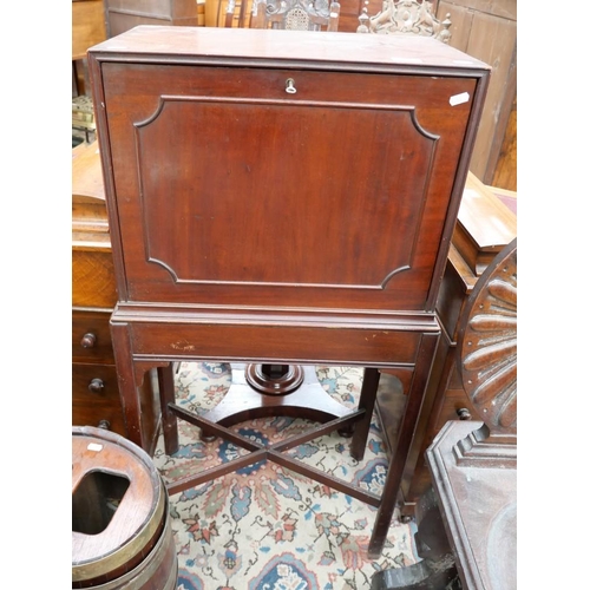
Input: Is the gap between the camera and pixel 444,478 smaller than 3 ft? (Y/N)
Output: N.
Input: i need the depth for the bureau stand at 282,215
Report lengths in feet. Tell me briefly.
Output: Looks like 4.7 ft.
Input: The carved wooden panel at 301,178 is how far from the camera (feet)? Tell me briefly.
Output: Roughly 4.6 ft from the viewpoint.
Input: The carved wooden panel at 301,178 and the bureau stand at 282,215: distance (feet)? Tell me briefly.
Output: About 0.3 ft, straight-line.
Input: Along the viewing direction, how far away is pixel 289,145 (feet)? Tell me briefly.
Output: Approximately 4.5 ft.
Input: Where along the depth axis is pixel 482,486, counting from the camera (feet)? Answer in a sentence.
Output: The depth is 4.7 ft.
